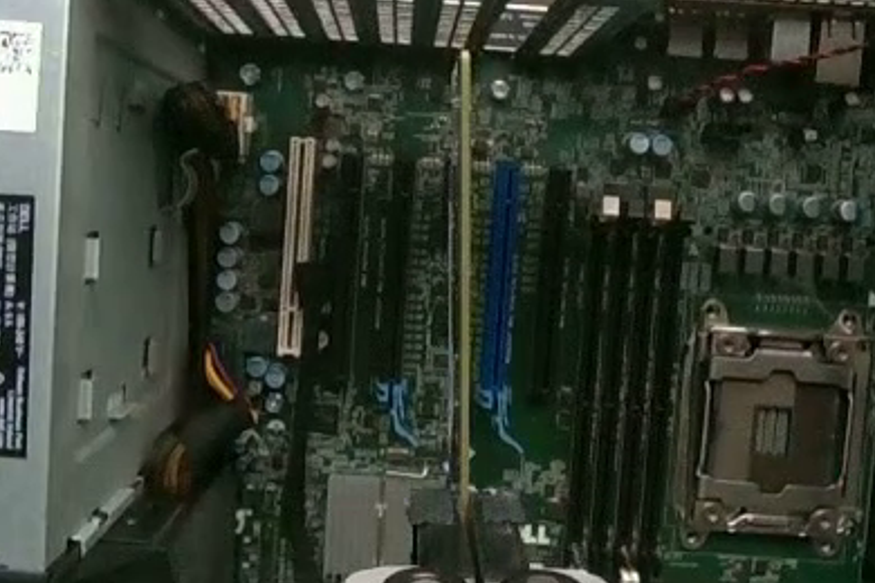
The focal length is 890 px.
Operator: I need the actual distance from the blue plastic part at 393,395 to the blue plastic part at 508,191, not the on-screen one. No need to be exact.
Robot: Approx. 9 centimeters.
